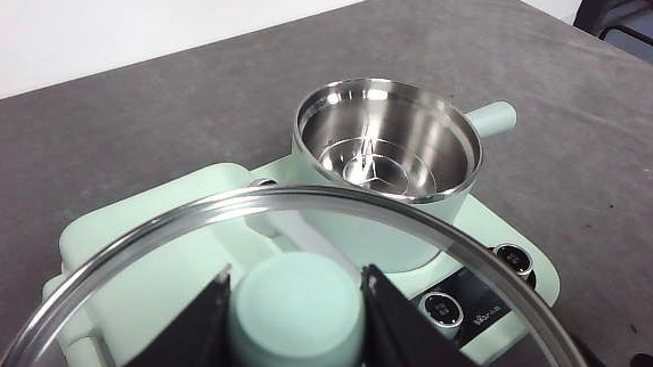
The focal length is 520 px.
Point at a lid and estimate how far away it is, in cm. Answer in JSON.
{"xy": [152, 266], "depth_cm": 37.9}
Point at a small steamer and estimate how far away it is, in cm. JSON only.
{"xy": [386, 155], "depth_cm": 48.8}
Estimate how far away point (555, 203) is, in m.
0.593
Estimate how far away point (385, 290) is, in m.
0.106
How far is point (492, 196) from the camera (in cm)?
59.2
